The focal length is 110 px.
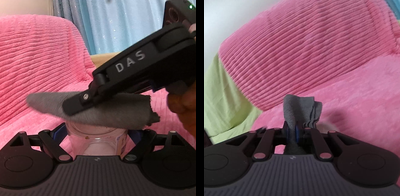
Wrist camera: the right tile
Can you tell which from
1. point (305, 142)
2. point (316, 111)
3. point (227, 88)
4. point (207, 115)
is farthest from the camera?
point (207, 115)

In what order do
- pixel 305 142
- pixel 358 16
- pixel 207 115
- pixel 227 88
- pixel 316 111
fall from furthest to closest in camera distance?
pixel 207 115 → pixel 227 88 → pixel 358 16 → pixel 316 111 → pixel 305 142

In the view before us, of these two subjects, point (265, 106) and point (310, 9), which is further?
point (265, 106)

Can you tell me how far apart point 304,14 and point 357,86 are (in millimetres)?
327

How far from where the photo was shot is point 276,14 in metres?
0.355

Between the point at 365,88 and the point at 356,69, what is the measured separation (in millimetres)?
142

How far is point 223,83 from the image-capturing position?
0.504m

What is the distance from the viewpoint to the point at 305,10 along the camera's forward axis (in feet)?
1.108

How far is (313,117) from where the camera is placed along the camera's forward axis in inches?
6.39

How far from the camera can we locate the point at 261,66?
0.428 m

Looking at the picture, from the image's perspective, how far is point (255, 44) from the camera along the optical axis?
1.286 ft

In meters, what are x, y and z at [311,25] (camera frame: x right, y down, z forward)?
(0.041, -0.269, 0.356)

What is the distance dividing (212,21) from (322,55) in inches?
30.66

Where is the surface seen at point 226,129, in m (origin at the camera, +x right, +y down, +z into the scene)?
(-0.554, 0.237, 0.666)

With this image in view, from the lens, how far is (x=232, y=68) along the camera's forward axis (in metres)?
0.444

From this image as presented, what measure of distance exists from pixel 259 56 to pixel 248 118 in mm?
382

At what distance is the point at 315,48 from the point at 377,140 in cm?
35.5

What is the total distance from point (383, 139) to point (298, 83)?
36.8 centimetres

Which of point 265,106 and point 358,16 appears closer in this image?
point 358,16

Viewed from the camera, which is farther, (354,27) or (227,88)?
(227,88)

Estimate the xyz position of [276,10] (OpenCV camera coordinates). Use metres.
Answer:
(-0.095, -0.362, 0.354)

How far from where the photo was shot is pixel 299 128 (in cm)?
10.5

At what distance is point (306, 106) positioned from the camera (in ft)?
0.574
